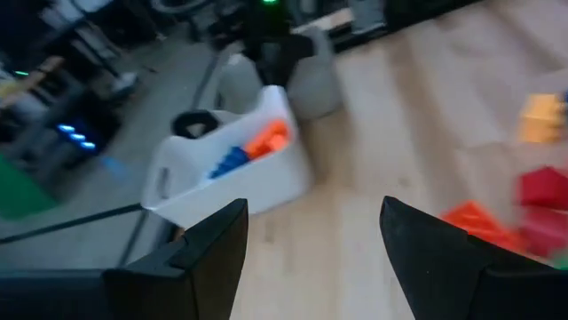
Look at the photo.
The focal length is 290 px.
(1) Quick one, camera's view: which side of the red block seen at x=543, y=183 is farther from the gripper, right or left?
a. left
b. right
Solution: b
(2) Mirror this picture across its horizontal midline: is the red block seen at x=543, y=183 now left or right of centre?
a. left
b. right
Solution: b
